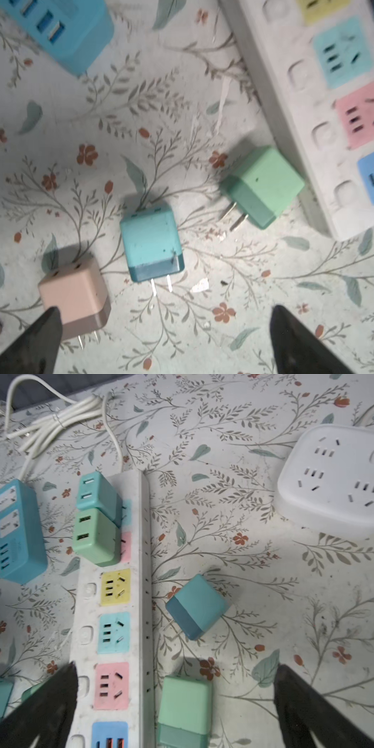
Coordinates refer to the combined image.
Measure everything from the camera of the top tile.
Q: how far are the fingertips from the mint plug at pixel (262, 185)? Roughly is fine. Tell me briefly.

I'd put it at 11 cm.

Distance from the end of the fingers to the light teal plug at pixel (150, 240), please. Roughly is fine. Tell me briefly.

About 8 cm from the light teal plug at pixel (150, 240).

